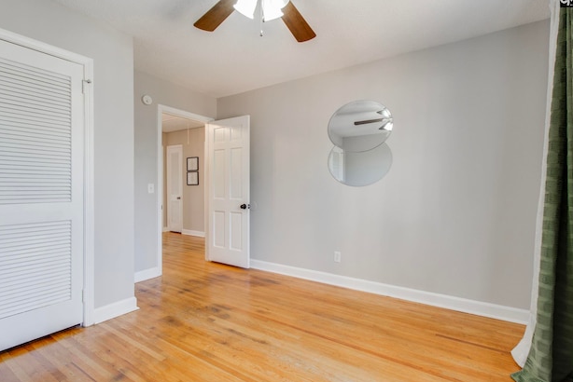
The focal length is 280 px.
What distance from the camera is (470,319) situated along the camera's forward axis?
8.26 ft

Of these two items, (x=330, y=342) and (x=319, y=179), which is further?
(x=319, y=179)

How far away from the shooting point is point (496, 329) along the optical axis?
7.67 ft

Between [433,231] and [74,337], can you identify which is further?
[433,231]

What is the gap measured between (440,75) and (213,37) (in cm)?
223

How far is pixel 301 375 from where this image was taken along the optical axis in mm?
1772

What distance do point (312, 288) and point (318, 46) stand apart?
104 inches

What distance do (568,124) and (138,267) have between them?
4.10 meters

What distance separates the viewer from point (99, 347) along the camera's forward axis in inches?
80.9

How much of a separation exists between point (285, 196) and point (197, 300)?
1659mm

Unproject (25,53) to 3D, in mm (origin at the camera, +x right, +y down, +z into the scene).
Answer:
(-1867, -987, 2047)

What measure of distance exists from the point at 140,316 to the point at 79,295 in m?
0.52

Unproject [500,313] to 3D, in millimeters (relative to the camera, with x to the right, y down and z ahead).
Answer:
(1918, 1097, 2507)

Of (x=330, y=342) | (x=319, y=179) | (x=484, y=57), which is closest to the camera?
(x=330, y=342)

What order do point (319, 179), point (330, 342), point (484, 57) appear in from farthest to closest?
point (319, 179)
point (484, 57)
point (330, 342)

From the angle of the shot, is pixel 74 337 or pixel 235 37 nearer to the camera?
pixel 74 337

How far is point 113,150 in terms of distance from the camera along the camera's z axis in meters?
2.52

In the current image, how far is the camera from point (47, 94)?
215 cm

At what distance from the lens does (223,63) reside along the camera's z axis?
3.23 metres

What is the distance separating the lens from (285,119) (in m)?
3.81

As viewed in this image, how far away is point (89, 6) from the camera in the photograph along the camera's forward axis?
2.23 m

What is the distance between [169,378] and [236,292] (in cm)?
144

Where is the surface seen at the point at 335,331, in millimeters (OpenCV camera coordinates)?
(404, 1151, 2313)
